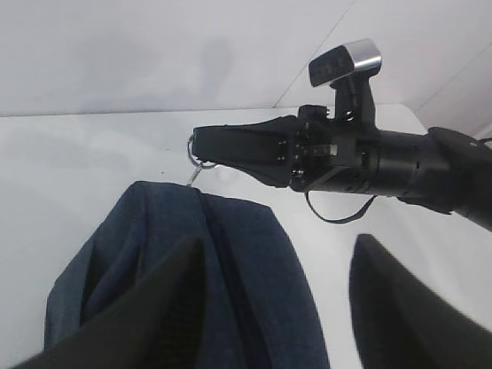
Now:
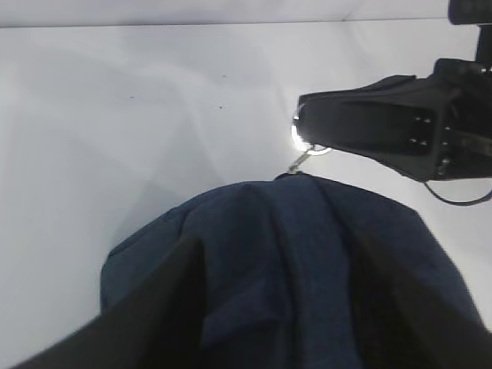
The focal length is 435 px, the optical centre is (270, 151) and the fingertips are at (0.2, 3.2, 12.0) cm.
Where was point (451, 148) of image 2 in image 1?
[301, 160]
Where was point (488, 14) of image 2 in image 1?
[328, 75]
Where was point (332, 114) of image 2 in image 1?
[216, 138]
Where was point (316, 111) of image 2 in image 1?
[205, 137]
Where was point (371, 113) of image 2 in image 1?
[246, 137]
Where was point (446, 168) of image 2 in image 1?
[302, 177]
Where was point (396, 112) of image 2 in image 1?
[266, 138]
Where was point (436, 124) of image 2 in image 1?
[289, 143]
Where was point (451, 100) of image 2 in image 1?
[302, 127]
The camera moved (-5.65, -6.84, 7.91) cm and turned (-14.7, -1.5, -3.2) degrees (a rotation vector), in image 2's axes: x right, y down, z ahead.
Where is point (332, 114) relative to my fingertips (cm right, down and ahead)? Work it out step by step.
In image 1: (216, 138)
Lens distortion: small
Without the rotation = (216, 138) rotated by (14.7, 1.5, 3.2) degrees = (230, 20)
Parallax in x = 230 − 332 = -102 px
Pixels from centre = 230 − 270 = -40 px
Depth = (focal length × move right − pixels from centre × move ahead) ÷ parallax = (435 × (-5.65) − (-40) × 7.91) ÷ (-102) = (-2457.75 − (-316.4)) ÷ (-102) = -2141.35 ÷ (-102) = 21.0 cm
Right of the camera = (x − centre x) × depth ÷ focal length = (332 − 270) × 21.0 ÷ 435 = 3.0 cm
Down from the camera = (y − centre y) × depth ÷ focal length = (114 − 151) × 21.0 ÷ 435 = -1.8 cm
From the fingertips = (right, down, depth) − fingertips = (3.0, -1.8, 21.0) − (0.2, 3.2, 12.0) = (2.8, -5.0, 9.0) cm
Between the fingers? no
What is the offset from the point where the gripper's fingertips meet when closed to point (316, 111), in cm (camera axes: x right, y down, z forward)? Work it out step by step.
In image 1: (205, 137)
Lens distortion: small
Without the rotation = (205, 137) rotated by (14.7, 1.5, 3.2) degrees = (218, 19)
Parallax in x = 218 − 316 = -98 px
Pixels from centre = 218 − 270 = -52 px
Depth = (focal length × move right − pixels from centre × move ahead) ÷ parallax = (435 × (-5.65) − (-52) × 7.91) ÷ (-98) = (-2457.75 − (-411.32)) ÷ (-98) = -2046.43 ÷ (-98) = 20.9 cm
Right of the camera = (x − centre x) × depth ÷ focal length = (316 − 270) × 20.9 ÷ 435 = 2.2 cm
Down from the camera = (y − centre y) × depth ÷ focal length = (111 − 151) × 20.9 ÷ 435 = -1.9 cm
From the fingertips = (right, down, depth) − fingertips = (2.2, -1.9, 20.9) − (0.2, 3.2, 12.0) = (2.0, -5.1, 8.9) cm
Between the fingers? no
